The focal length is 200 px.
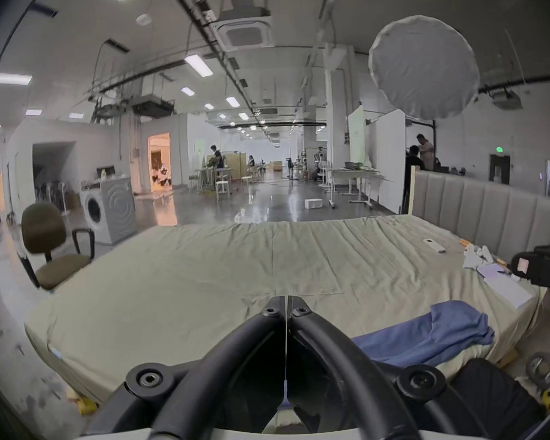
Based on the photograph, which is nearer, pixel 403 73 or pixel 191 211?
pixel 403 73

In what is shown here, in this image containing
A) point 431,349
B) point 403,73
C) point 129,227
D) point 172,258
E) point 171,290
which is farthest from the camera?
point 129,227

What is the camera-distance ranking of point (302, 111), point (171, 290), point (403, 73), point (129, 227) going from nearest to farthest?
1. point (171, 290)
2. point (403, 73)
3. point (129, 227)
4. point (302, 111)

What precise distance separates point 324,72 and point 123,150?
811.3 centimetres

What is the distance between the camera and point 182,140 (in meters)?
6.482

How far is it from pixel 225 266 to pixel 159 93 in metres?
8.051

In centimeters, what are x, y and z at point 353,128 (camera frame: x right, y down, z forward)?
(189.3, -219.8, 417.8)

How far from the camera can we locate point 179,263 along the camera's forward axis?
30.00 inches

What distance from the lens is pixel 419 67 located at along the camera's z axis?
824 mm

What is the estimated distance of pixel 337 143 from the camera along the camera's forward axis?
576.9cm

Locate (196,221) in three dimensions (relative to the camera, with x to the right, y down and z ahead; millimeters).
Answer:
(-1351, 31, 3246)

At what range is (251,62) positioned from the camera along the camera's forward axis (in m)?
6.027

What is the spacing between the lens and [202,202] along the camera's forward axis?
187.94 inches

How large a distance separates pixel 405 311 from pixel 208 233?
1.035 m

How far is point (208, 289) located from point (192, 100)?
27.678 feet

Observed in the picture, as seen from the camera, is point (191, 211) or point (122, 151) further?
point (122, 151)

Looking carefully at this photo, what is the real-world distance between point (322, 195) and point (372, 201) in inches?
56.95

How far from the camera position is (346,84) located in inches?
206.08

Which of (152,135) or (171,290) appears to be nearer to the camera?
(171,290)

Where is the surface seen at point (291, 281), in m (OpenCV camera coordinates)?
(0.055, 0.208, 0.640)

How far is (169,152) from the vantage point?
6.612m

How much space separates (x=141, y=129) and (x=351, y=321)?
894.0 centimetres

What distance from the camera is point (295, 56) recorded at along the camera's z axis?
5.564 meters
